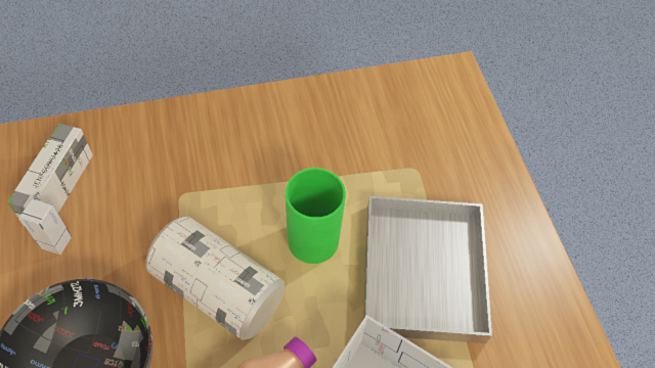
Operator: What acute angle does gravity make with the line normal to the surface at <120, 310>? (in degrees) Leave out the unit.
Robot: 56
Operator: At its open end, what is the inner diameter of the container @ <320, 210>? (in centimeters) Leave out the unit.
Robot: 5.2
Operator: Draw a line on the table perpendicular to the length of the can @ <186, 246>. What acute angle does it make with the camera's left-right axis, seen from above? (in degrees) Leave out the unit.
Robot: 59
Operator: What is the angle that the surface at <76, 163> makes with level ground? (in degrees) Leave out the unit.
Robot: 90
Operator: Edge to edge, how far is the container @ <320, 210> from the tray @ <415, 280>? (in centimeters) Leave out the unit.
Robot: 2.8
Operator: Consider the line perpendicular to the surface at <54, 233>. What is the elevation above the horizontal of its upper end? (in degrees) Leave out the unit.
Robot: 0
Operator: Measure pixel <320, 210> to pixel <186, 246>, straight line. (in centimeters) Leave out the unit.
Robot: 14.8
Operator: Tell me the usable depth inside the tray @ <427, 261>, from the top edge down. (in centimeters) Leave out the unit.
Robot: 2.0
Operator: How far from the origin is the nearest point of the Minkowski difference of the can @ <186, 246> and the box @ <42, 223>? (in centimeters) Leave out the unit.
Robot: 9.9
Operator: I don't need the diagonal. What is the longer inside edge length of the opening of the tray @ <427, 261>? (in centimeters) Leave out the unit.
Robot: 13.9
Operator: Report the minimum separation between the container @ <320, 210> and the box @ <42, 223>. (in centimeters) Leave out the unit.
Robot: 22.2
